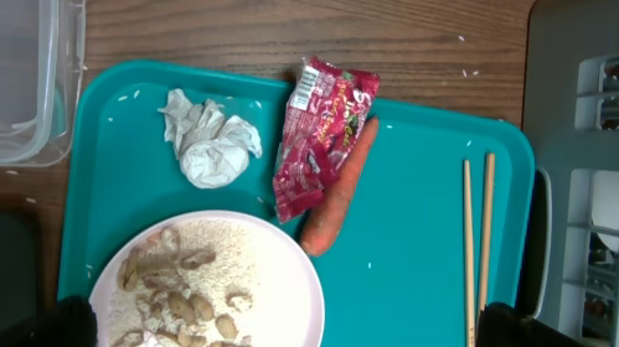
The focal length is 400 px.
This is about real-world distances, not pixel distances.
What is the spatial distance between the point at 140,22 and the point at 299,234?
8.35 inches

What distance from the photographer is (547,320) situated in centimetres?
39.7

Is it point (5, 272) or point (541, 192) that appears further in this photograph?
point (541, 192)

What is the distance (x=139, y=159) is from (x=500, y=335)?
28.1cm

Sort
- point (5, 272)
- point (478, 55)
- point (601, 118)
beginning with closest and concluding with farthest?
point (5, 272)
point (601, 118)
point (478, 55)

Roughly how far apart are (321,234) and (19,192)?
0.23 meters

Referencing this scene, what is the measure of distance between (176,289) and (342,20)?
265 millimetres

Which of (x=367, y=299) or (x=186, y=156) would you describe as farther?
(x=367, y=299)

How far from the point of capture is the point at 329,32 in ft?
1.15

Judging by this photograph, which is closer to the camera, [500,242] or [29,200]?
[29,200]

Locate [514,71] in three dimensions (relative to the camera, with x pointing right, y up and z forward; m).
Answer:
(0.205, 0.103, 0.416)

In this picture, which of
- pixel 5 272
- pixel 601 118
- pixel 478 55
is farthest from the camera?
pixel 478 55

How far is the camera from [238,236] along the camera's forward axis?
1.052 feet

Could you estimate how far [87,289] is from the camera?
297 millimetres

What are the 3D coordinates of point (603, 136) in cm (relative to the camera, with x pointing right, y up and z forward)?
(24.7, 3.1, 35.0)

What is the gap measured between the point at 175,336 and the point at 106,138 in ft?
0.54

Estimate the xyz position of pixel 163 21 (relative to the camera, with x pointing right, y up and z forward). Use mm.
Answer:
(-115, 119, 308)

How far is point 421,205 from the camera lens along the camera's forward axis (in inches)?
15.26

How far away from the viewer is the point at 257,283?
330 mm

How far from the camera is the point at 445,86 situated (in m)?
0.39

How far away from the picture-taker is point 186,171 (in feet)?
0.96

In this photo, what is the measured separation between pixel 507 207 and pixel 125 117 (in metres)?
0.37

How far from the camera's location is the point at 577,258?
1.255ft
